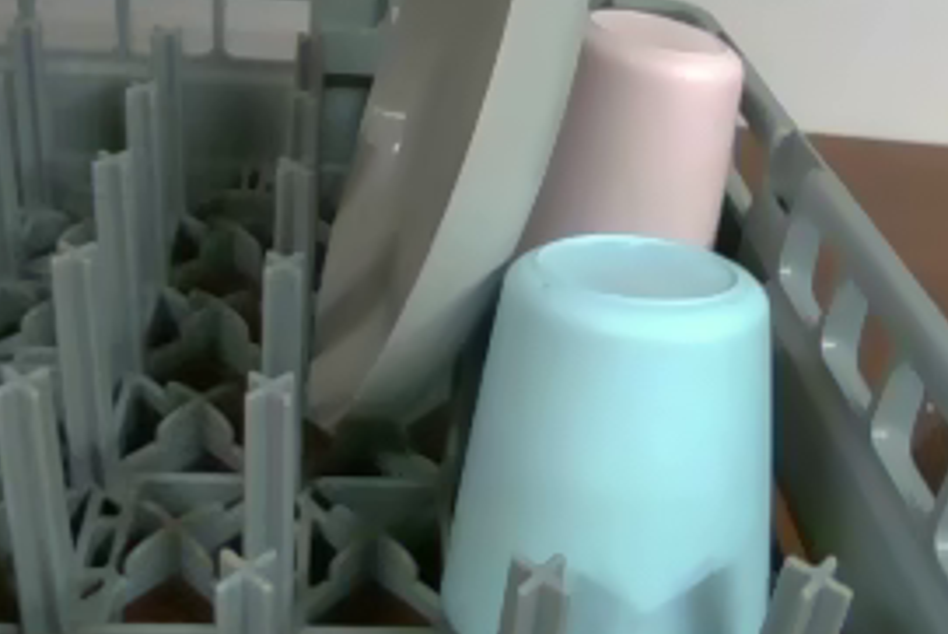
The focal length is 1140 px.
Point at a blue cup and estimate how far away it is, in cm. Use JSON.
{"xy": [620, 425], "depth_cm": 22.9}
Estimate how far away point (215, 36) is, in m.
0.499
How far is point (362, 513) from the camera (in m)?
0.330
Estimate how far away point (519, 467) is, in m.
0.242
